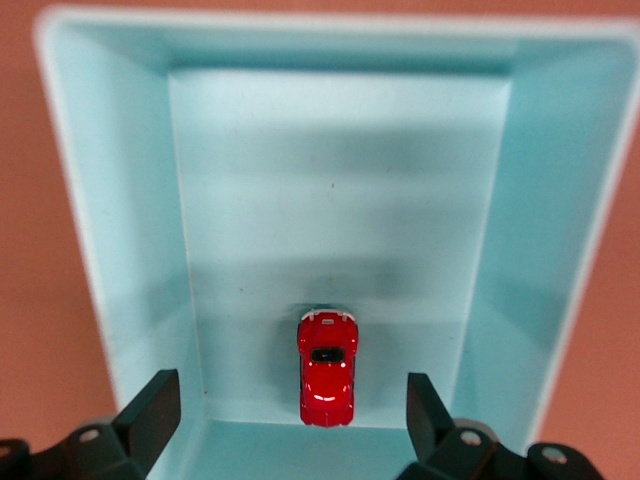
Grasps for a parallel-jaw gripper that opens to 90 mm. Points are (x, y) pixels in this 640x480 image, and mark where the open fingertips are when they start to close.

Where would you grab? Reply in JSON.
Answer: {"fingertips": [[288, 360], [367, 360]]}

